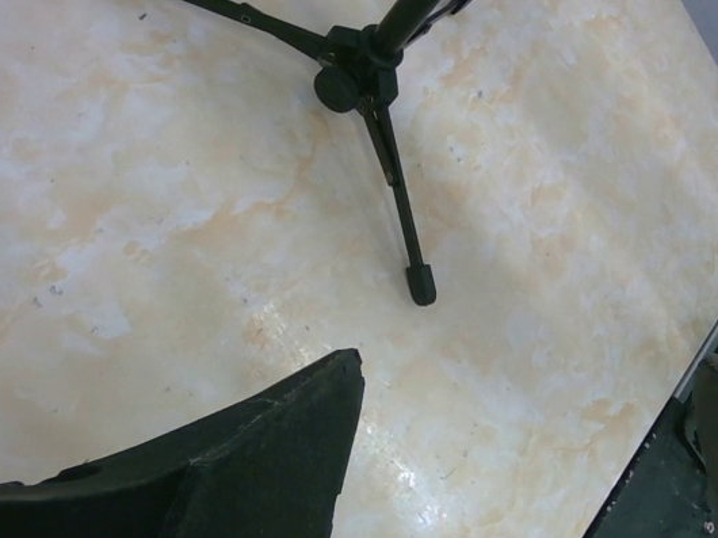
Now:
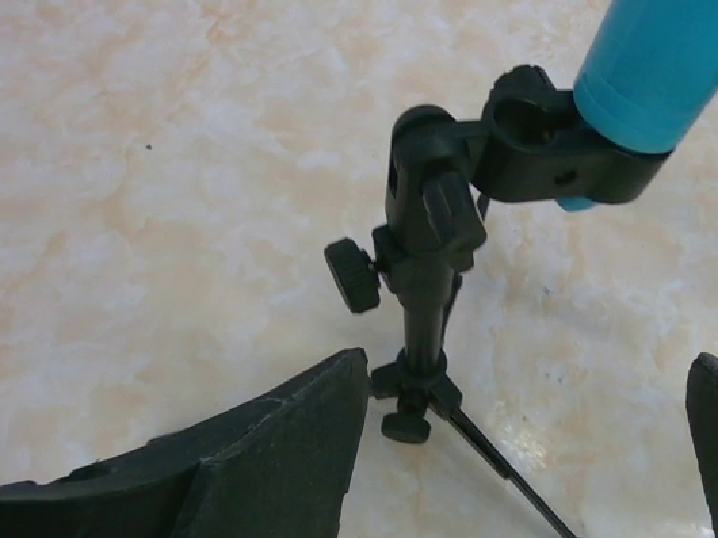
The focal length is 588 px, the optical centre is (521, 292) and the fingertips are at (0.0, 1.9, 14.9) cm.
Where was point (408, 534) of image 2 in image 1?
[285, 181]
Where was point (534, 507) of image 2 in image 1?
[399, 222]
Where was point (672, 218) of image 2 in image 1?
[591, 116]
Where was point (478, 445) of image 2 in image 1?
[386, 146]
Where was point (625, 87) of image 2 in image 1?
out of view
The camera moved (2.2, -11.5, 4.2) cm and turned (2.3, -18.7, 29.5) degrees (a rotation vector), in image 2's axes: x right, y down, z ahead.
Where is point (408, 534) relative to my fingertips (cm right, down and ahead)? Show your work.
Match in image 1: (285, 181)
Lens distortion: small
With the camera's turn undone = (285, 181) rotated by (-2.3, 18.7, -29.5) degrees = (466, 286)
Disparity in y = 286 - 534 = -248 px
Pixels from centre = 286 - 292 = -6 px
Depth = (focal length * move down - pixels from centre * move ahead) / disparity = (588 * (-11.5) - (-6) * 4.2) / (-248) = (-6762 - (-25.2)) / (-248) = -6736.8 / (-248) = 27.2 cm
Right of the camera = (x - centre x) * depth / focal length = (408 - 521) * 27.2 / 588 = -5.2 cm
Down from the camera = (y - centre y) * depth / focal length = (534 - 292) * 27.2 / 588 = 11.2 cm
Offset = (right, down, depth) - fingertips = (-5.2, 11.2, 27.2) - (0.0, 1.9, 14.9) = (-5.2, 9.3, 12.3) cm
If I closed now, would that point be between the fingertips? no
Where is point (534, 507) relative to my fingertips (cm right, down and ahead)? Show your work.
Match in image 1: (399, 222)
Lens distortion: small
With the camera's turn undone = (399, 222) rotated by (-2.3, 18.7, -29.5) degrees = (572, 266)
Disparity in y = 266 - 507 = -241 px
Pixels from centre = 266 - 292 = -26 px
Depth = (focal length * move down - pixels from centre * move ahead) / disparity = (588 * (-11.5) - (-26) * 4.2) / (-241) = (-6762 - (-109.2)) / (-241) = -6652.8 / (-241) = 27.6 cm
Right of the camera = (x - centre x) * depth / focal length = (534 - 521) * 27.6 / 588 = 0.6 cm
Down from the camera = (y - centre y) * depth / focal length = (507 - 292) * 27.6 / 588 = 10.1 cm
Offset = (right, down, depth) - fingertips = (0.6, 10.1, 27.6) - (0.0, 1.9, 14.9) = (0.6, 8.2, 12.7) cm
If I closed now, would that point be between the fingertips? no
